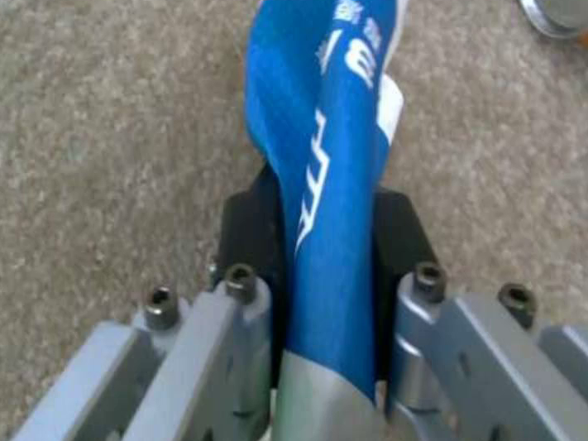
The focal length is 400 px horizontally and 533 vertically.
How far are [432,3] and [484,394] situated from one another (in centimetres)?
16.8

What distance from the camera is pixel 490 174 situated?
0.182 m

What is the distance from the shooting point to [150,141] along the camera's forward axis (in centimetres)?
16.2

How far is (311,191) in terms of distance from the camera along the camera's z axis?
0.105m

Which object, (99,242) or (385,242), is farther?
(99,242)

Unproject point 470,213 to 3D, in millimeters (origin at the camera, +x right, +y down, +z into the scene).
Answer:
(74, -3, 174)

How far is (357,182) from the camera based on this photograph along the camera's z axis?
105mm

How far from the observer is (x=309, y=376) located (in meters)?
0.091

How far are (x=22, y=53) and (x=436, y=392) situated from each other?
17.8 cm

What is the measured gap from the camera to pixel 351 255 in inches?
3.91

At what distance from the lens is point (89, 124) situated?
0.160 metres

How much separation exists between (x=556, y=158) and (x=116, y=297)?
196mm

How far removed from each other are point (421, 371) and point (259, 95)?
0.077 metres

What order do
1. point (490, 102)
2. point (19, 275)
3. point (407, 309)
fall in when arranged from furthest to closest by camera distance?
point (490, 102)
point (19, 275)
point (407, 309)

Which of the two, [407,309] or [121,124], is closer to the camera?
[407,309]

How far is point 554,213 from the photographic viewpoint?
0.182 meters

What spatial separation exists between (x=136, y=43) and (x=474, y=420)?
162mm

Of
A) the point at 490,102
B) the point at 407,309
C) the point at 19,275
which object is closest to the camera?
the point at 407,309

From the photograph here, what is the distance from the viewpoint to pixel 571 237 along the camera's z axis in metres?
0.179

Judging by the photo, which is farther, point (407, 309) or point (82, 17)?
point (82, 17)

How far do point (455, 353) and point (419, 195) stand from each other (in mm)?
102

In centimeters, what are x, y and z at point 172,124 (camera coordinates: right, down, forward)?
(-5.1, -3.0, 16.5)

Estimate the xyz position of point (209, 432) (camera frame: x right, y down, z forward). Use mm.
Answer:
(-14, 26, 67)
